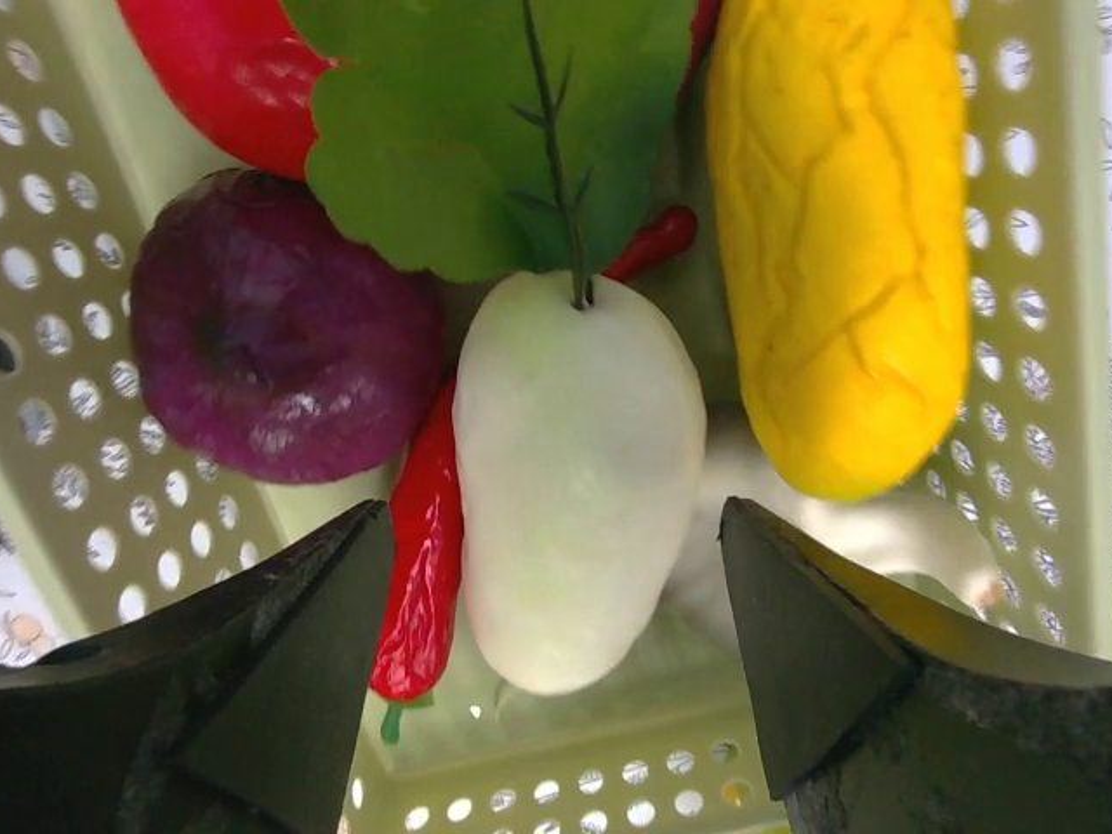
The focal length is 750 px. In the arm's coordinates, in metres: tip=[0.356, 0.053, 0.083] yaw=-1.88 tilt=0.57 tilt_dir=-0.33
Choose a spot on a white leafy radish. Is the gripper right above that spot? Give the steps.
White leafy radish: pixel (581, 412)
Where the gripper would land: (555, 495)
Gap right in the picture: about 0.006 m
Gap up in the picture: about 0.019 m
Picture right, in the arm's axes = (cos(yaw), sin(yaw)) = (cos(-1.88), sin(-1.88)) = (-0.304, -0.953)
Picture up, in the arm's axes = (-sin(yaw), cos(yaw)) = (0.953, -0.304)
Move = gap right * picture right + gap up * picture up = 0.006 * (-0.304, -0.953) + 0.019 * (0.953, -0.304) = (0.016, -0.011) m
Goal = tip + move = (0.356, 0.053) + (0.016, -0.011) = (0.372, 0.042) m
Distance to move = sqrt(0.016^2 + (-0.011)^2) = 0.019 m
Lined up (within 0.02 m)? 0.019 < 0.02, so yes
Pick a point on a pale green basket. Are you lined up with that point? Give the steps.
Pale green basket: pixel (7, 148)
Where the gripper would land: (555, 495)
Gap right in the picture: about -0.118 m
Gap up in the picture: about 0.073 m
Picture right, in the arm's axes = (cos(yaw), sin(yaw)) = (cos(-1.88), sin(-1.88)) = (-0.304, -0.953)
Picture up, in the arm's axes = (-sin(yaw), cos(yaw)) = (0.953, -0.304)
Move = gap right * picture right + gap up * picture up = -0.118 * (-0.304, -0.953) + 0.073 * (0.953, -0.304) = (0.105, 0.090) m
Goal = tip + move = (0.356, 0.053) + (0.105, 0.090) = (0.461, 0.143) m
Distance to move = sqrt(0.105^2 + 0.090^2) = 0.138 m
Lined up (within 0.02 m)? 0.138 >= 0.02, so no
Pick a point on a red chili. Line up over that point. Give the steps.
Red chili: pixel (416, 635)
Where the gripper would land: (555, 495)
Gap right in the picture: about -0.039 m
Gap up in the picture: about -0.050 m
Picture right, in the arm's axes = (cos(yaw), sin(yaw)) = (cos(-1.88), sin(-1.88)) = (-0.304, -0.953)
Picture up, in the arm's axes = (-sin(yaw), cos(yaw)) = (0.953, -0.304)
Move = gap right * picture right + gap up * picture up = -0.039 * (-0.304, -0.953) + (-0.050) * (0.953, -0.304) = (-0.036, 0.052) m
Goal = tip + move = (0.356, 0.053) + (-0.036, 0.052) = (0.320, 0.105) m
Distance to move = sqrt((-0.036)^2 + 0.052^2) = 0.063 m
Lined up already (within 0.02 m)? 0.063 >= 0.02, so no
